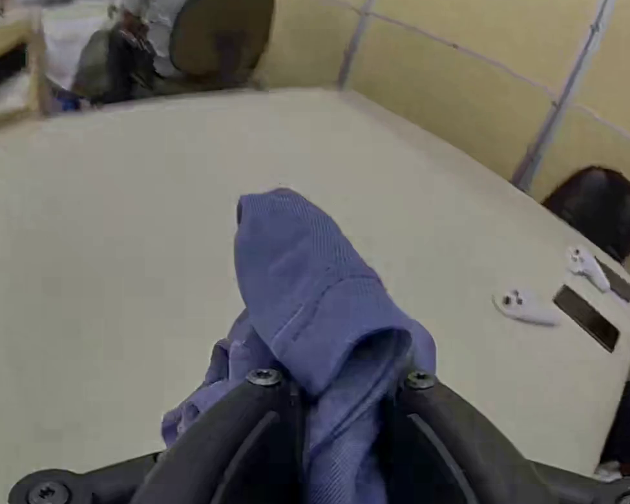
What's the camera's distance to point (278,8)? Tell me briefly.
Approximately 1864 mm.
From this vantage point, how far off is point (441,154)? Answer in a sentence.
I'd say 947 mm.
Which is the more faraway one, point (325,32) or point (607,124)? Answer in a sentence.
Point (325,32) is further.
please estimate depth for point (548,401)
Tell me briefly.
Around 430 mm.
